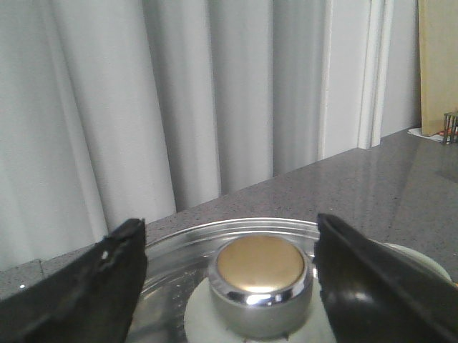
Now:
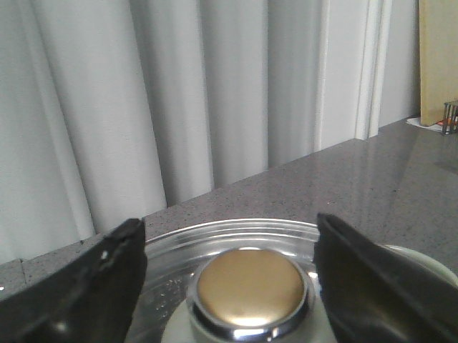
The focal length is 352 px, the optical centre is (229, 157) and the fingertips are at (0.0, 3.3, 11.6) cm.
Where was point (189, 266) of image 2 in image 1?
[203, 260]
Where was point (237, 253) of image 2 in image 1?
[248, 238]
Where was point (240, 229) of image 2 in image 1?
[247, 228]
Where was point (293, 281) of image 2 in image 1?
[295, 259]
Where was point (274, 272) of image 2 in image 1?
[281, 252]
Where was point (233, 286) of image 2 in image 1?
[246, 263]
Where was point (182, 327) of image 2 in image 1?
[203, 301]
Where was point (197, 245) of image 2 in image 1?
[207, 242]
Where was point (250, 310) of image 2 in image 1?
[261, 280]
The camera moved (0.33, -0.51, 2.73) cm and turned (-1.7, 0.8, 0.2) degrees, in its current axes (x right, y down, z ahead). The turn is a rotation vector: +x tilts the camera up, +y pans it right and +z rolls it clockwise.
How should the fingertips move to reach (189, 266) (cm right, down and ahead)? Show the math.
Match in image 1: (203, 260)
Lens distortion: small
Corrected for the turn = (203, 260) rotated by (1.7, -0.8, -0.2) degrees = (199, 249)
Disparity in y = 249 − 266 = -17 px
Pixels from centre = 249 − 157 = 92 px
Depth = (focal length × move down − pixels from centre × move ahead) / disparity = (352 × (-0.51) − 92 × 2.73) / (-17) = (-179.52 − 251.16) / (-17) = -430.68 / (-17) = 25.3 cm
Right of the camera = (x − centre x) × depth / focal length = (189 − 229) × 25.3 / 352 = -2.9 cm
Down from the camera = (y − centre y) × depth / focal length = (266 − 157) × 25.3 / 352 = 7.8 cm
From the fingertips = (right, down, depth) − fingertips = (-2.9, 7.8, 25.3) − (0.0, 3.3, 11.6) = (-2.9, 4.5, 13.7) cm
If I closed now, would that point be between the fingertips? no
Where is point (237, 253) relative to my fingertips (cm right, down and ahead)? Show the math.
Match in image 1: (248, 238)
Lens distortion: small
Corrected for the turn = (248, 238) rotated by (1.7, -0.8, -0.2) degrees = (243, 227)
Disparity in y = 227 − 253 = -26 px
Pixels from centre = 227 − 157 = 70 px
Depth = (focal length × move down − pixels from centre × move ahead) / disparity = (352 × (-0.51) − 70 × 2.73) / (-26) = (-179.52 − 191.1) / (-26) = -370.62 / (-26) = 14.3 cm
Right of the camera = (x − centre x) × depth / focal length = (237 − 229) × 14.3 / 352 = 0.3 cm
Down from the camera = (y − centre y) × depth / focal length = (253 − 157) × 14.3 / 352 = 3.9 cm
From the fingertips = (right, down, depth) − fingertips = (0.3, 3.9, 14.3) − (0.0, 3.3, 11.6) = (0.3, 0.6, 2.7) cm
If I closed now, would that point be between the fingertips? no
